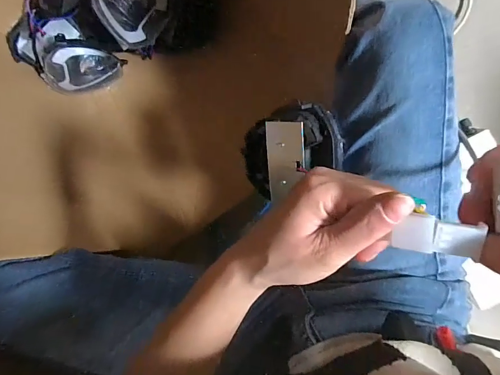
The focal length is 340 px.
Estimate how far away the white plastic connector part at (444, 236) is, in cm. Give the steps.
Edges: (394, 227), (483, 245)
True size ~ 4.3 cm
Apparent size = sqrt((483 - 394)**2 + (245 - 227)**2) = 91 px
Depth = focal length * true size / apparent size = 340 * 4.3 / 91 = 16.1 cm
